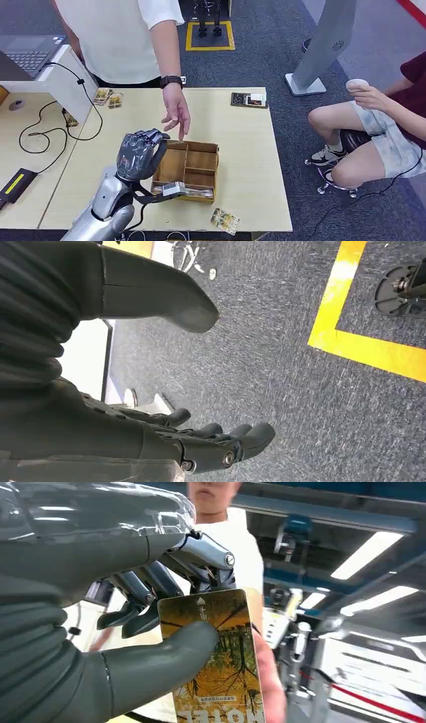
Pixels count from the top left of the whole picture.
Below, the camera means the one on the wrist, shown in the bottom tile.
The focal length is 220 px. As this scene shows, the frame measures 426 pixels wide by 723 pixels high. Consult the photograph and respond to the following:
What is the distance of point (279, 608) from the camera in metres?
2.09

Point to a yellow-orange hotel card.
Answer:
(221, 667)

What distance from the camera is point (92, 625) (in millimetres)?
599

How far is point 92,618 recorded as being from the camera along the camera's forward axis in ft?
1.97
